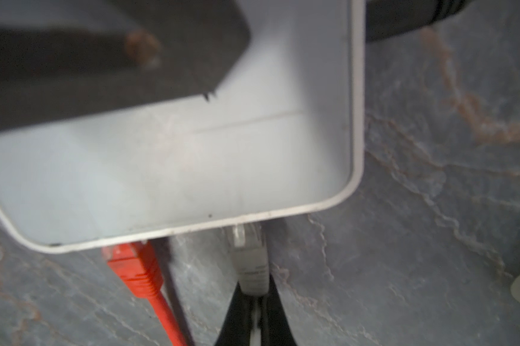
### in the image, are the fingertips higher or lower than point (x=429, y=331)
The fingertips are higher in the image.

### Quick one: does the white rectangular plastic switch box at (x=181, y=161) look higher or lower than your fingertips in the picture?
In the picture, the white rectangular plastic switch box at (x=181, y=161) appears higher than the fingertips.

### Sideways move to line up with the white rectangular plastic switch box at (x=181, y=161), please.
It's 18 millimetres to the left.

